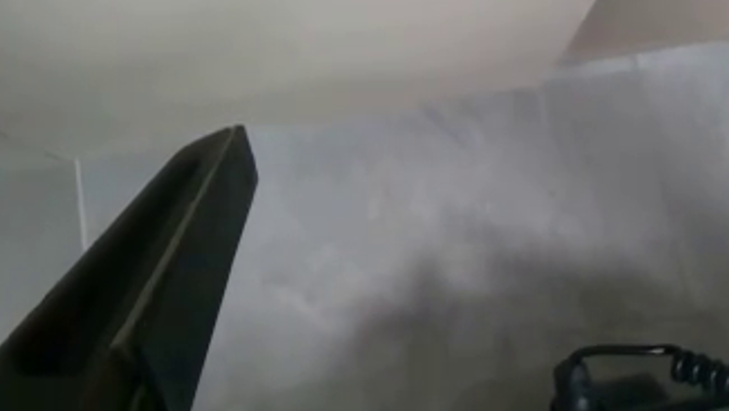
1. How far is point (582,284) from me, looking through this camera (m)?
0.695 m.
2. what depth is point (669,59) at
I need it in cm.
71.2 cm.
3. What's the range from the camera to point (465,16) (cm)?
40.1 cm.
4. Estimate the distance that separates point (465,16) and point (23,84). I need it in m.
0.238 m.
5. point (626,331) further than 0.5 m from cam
Yep.
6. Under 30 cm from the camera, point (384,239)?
Nope.
